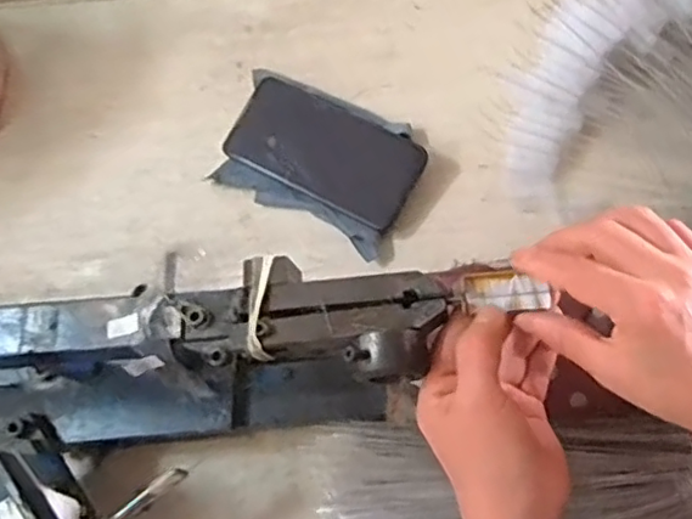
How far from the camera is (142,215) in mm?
624

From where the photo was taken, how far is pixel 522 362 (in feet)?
1.267

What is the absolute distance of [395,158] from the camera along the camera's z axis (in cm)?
57.1

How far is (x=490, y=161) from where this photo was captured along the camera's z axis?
56.8cm

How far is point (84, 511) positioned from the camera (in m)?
0.490

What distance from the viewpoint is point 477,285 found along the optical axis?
37.9 centimetres

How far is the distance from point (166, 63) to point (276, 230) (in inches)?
7.93

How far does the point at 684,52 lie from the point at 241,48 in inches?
15.41

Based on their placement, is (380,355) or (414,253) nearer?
(380,355)

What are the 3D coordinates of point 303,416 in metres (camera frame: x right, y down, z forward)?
(-0.027, 0.112, 0.513)

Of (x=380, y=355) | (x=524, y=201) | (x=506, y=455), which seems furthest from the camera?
(x=524, y=201)

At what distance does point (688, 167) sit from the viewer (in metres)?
0.525

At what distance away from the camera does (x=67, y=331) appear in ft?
1.375

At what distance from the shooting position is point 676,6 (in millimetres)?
531

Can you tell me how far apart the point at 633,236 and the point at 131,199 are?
438 mm

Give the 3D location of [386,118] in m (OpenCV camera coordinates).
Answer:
(0.037, -0.122, 0.606)

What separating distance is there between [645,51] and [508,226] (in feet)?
0.586

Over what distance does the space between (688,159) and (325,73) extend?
0.322 meters

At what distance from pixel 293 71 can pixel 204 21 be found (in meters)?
0.104

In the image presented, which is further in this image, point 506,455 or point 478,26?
point 478,26

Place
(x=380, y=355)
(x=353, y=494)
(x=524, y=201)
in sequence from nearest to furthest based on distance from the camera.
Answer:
(x=380, y=355), (x=353, y=494), (x=524, y=201)

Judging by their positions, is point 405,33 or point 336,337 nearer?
point 336,337

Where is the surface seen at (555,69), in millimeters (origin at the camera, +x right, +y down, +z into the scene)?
(167, -153, 537)
